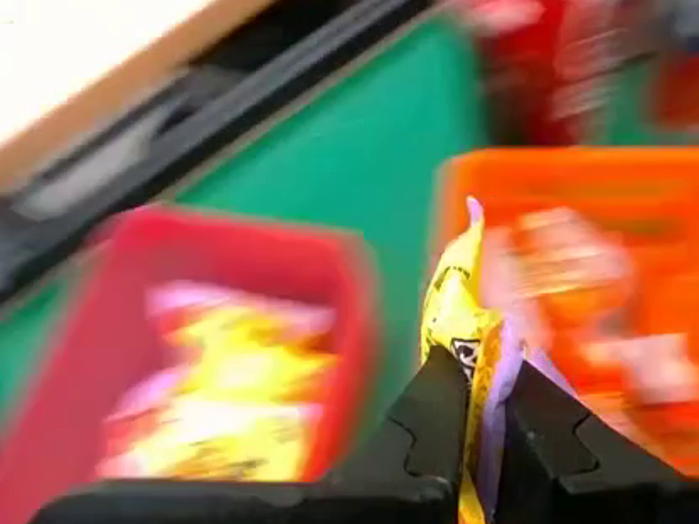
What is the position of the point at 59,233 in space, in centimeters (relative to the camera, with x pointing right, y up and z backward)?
(-17.5, 1.7, -34.6)

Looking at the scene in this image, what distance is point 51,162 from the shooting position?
397 millimetres

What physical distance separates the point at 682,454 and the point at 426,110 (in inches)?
9.05

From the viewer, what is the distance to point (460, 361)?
91 mm

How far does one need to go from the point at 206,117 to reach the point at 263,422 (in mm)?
217

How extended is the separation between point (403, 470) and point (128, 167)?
1.113ft

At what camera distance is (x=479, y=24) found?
0.681ft

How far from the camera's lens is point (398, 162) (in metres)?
0.321

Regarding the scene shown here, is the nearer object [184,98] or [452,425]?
[452,425]

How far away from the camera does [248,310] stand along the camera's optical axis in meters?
0.262

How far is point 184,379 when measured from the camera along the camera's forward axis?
0.238 metres

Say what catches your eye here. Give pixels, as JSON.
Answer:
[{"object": "yellow candy", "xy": [458, 315]}]

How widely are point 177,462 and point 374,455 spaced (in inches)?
7.31

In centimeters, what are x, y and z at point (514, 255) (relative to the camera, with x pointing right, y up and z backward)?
(7.4, 0.3, -23.7)

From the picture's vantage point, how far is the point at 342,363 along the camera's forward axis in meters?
0.217

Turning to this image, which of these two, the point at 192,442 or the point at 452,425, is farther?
the point at 192,442

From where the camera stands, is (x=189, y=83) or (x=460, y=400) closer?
(x=460, y=400)

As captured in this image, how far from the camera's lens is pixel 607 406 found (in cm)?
20.9
